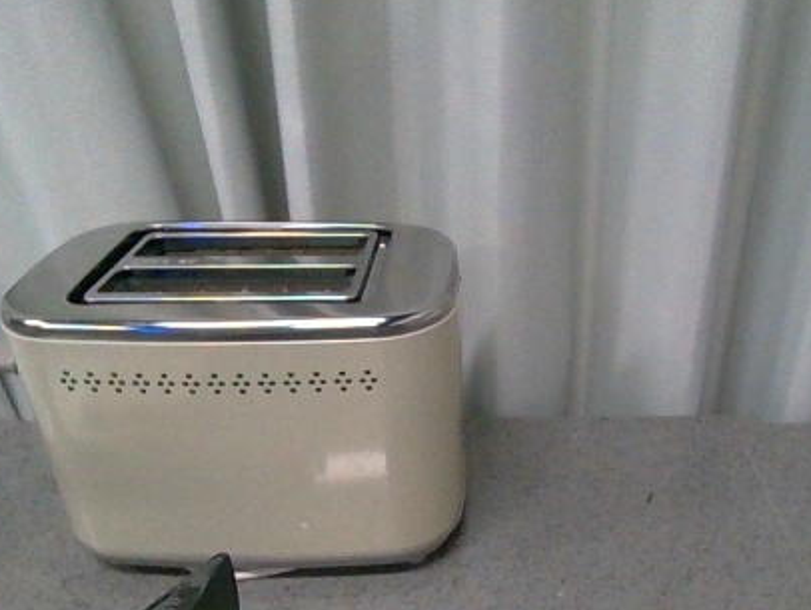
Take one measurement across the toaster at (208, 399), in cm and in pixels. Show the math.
Actual size ≈ 23.9 cm
Edge pixels: (30, 399), (460, 399)
Apparent size = 460 - 30 = 430 px
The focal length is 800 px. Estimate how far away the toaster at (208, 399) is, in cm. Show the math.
Depth = focal length * actual size / apparent size = 800 * 23.9 / 430 = 44.5 cm
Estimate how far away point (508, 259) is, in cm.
60.9
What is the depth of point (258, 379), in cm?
42.0
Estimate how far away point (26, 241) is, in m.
0.61
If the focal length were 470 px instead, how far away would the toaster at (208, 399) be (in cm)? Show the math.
Depth = focal length * actual size / apparent size = 470 * 23.9 / 430 = 26.1 cm
